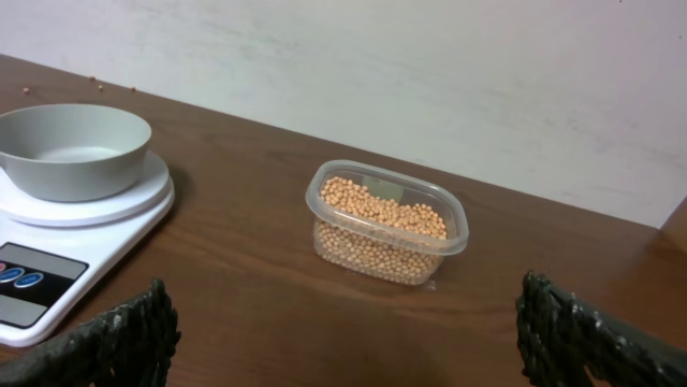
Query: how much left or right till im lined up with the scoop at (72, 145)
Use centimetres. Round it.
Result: Estimate: 27 centimetres left.
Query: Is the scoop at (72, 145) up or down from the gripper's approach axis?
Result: Shift down.
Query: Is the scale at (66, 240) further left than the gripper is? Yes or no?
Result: yes
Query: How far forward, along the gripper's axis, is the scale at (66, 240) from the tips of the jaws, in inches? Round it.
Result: 6 inches or so.
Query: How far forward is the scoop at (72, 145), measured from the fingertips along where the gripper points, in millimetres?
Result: Roughly 257 millimetres ahead of the tips.
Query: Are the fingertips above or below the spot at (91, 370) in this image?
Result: The fingertips appear above the spot at (91, 370) in the image.
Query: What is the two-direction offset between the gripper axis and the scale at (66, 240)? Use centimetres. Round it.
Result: Shift 22 centimetres left and 8 centimetres down.
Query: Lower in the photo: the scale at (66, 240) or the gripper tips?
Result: In the photo, the gripper tips appear lower than the scale at (66, 240).
